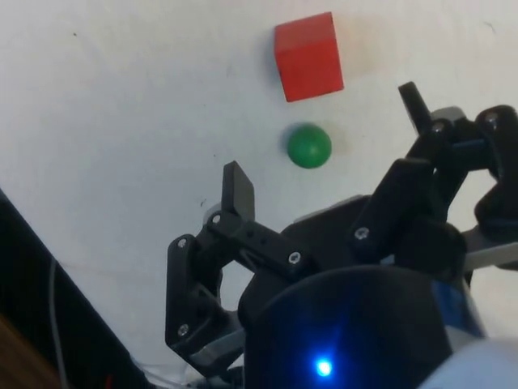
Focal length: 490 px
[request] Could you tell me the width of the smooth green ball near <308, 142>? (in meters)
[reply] about 0.042 m
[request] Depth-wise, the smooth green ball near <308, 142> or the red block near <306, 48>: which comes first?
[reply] the red block
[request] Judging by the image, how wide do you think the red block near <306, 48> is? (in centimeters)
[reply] about 4.9 cm
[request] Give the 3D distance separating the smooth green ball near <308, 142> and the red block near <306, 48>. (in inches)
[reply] about 4.1 in
